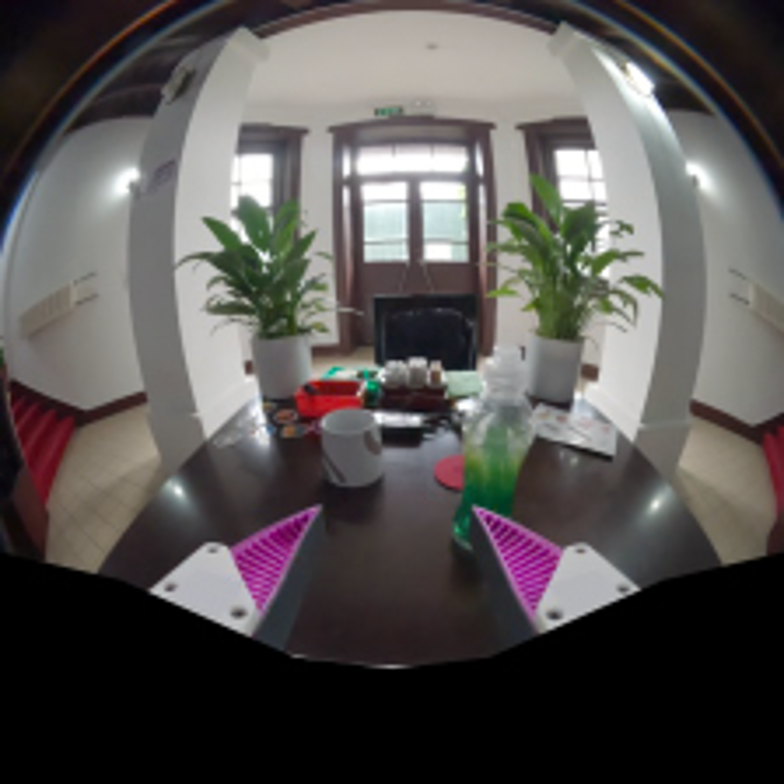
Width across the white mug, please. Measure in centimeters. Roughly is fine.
8 cm
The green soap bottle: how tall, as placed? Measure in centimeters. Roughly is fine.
23 cm
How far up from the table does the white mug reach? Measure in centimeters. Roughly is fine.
9 cm
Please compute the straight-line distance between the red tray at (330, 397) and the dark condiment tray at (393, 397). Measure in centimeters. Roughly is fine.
14 cm
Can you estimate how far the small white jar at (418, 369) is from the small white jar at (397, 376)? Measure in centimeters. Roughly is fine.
5 cm
